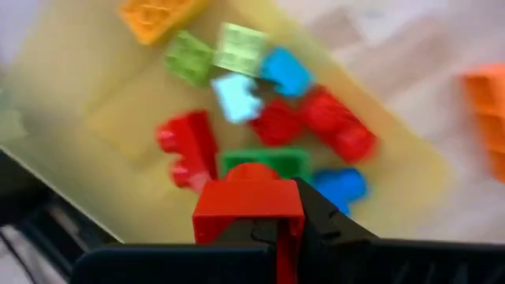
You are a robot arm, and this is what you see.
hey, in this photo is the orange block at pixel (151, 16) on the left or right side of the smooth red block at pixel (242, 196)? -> Left.
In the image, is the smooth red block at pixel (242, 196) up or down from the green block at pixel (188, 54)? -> Down.
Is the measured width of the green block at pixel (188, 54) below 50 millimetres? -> Yes.
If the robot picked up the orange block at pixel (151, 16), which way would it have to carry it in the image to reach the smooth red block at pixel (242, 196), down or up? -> Down.
